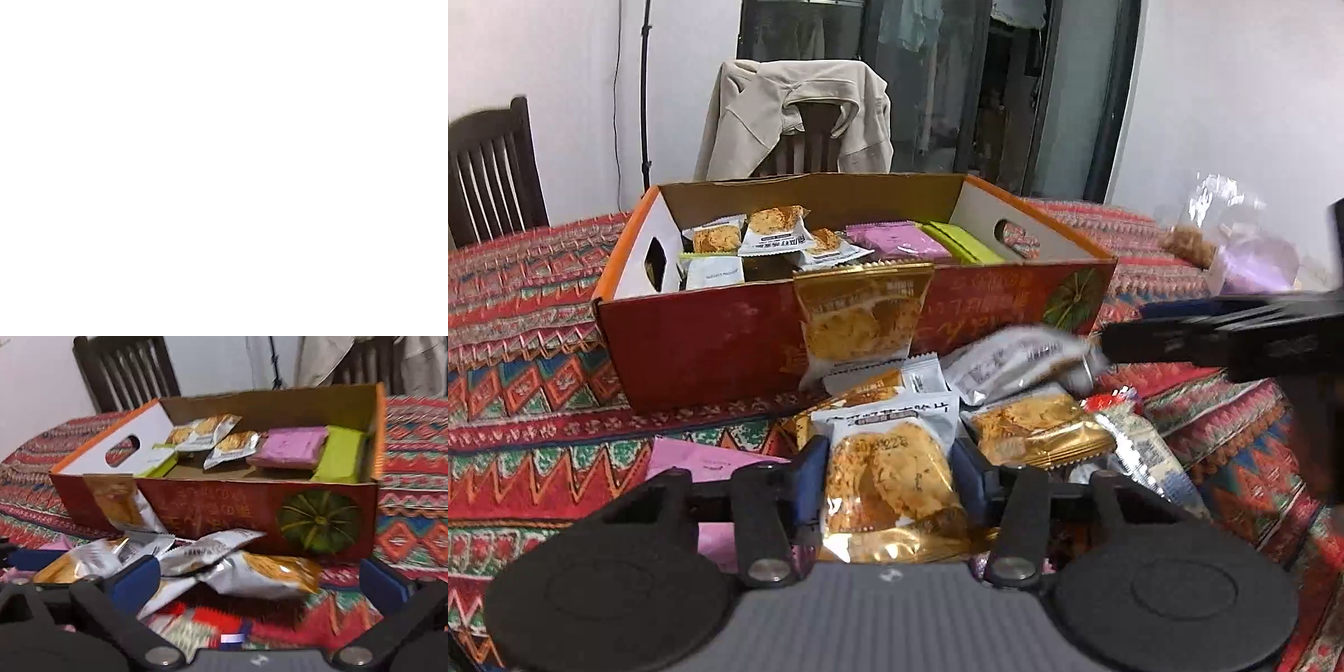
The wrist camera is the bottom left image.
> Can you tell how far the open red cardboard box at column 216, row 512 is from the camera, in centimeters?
around 24.2 cm
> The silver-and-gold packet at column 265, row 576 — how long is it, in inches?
around 2.6 in
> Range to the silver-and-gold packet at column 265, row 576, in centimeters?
around 18.8 cm
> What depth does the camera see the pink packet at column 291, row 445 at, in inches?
around 14.1 in
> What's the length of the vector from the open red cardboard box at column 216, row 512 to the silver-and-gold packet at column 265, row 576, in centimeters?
around 7.3 cm
